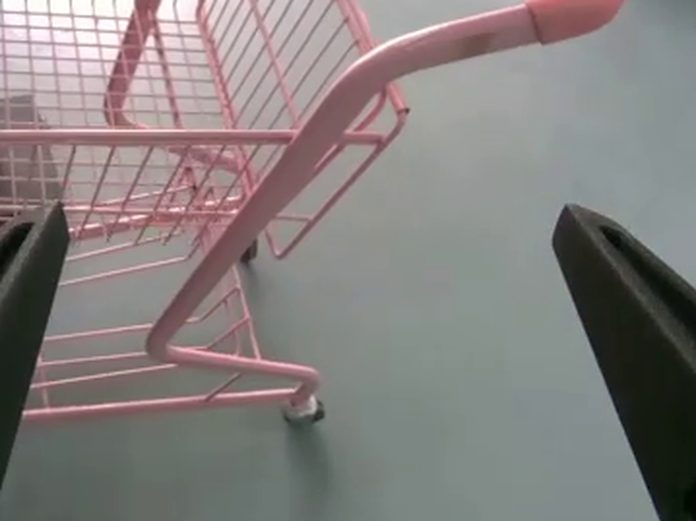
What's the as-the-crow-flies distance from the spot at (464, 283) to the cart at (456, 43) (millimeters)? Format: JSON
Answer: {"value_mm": 1054}
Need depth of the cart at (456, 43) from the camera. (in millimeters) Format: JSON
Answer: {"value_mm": 388}
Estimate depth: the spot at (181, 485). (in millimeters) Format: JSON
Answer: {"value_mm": 1012}
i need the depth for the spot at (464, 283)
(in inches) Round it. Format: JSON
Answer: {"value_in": 56}
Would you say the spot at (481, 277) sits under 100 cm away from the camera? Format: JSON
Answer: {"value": false}
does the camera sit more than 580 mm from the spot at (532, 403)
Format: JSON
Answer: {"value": true}
